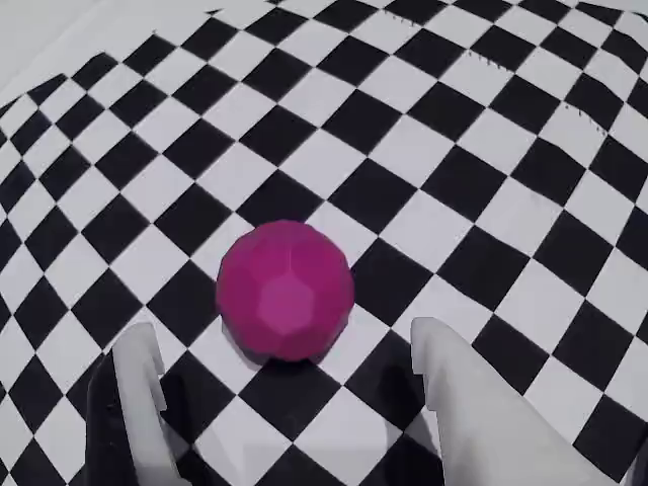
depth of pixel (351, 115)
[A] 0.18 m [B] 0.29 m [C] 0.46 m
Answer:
[A]
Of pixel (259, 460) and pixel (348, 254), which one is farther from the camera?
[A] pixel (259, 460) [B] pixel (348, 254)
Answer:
[B]
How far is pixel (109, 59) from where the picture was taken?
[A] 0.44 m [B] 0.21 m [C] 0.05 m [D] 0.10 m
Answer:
[B]
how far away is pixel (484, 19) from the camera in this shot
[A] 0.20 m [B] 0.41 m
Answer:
[A]
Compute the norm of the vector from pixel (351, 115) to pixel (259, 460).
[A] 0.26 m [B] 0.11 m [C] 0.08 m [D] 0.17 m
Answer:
[B]
